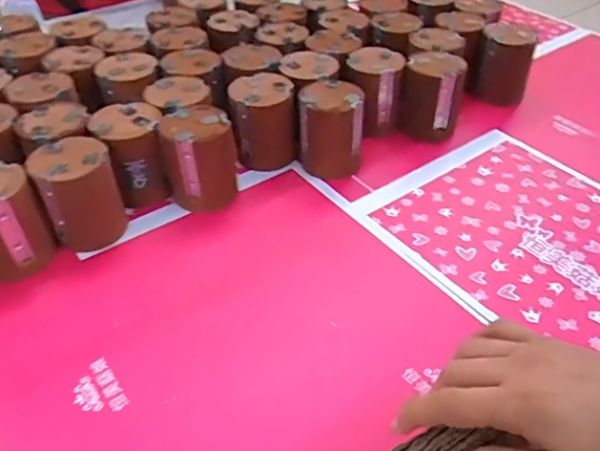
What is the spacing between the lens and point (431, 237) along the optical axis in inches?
24.25

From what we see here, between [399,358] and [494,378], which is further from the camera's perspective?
[399,358]

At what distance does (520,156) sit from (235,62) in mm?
394

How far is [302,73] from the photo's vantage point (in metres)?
0.70

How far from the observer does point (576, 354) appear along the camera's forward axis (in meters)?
0.32

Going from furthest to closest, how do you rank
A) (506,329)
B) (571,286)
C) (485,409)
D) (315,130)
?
1. (315,130)
2. (571,286)
3. (506,329)
4. (485,409)

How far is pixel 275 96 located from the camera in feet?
2.15

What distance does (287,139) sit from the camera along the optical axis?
27.24 inches

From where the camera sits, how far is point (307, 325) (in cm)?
53.5

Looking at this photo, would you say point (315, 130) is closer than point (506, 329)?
No

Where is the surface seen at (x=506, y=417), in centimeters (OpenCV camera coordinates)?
(11.4, 10.6, 30.1)

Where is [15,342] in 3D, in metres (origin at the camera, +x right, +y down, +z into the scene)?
(-0.261, 0.108, 0.520)

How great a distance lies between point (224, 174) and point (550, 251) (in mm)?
375

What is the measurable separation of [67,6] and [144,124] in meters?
0.72

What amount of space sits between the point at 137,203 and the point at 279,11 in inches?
15.21

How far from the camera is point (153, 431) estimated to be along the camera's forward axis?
0.46m

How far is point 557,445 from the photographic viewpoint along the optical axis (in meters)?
0.29

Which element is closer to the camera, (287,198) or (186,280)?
(186,280)

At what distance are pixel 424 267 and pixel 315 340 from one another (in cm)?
14.7

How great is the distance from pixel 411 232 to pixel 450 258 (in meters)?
0.05

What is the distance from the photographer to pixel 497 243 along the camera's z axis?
0.61 m

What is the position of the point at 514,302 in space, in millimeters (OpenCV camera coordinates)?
(215, 77, 544)

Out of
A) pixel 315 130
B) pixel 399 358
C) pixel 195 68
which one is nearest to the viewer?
pixel 399 358
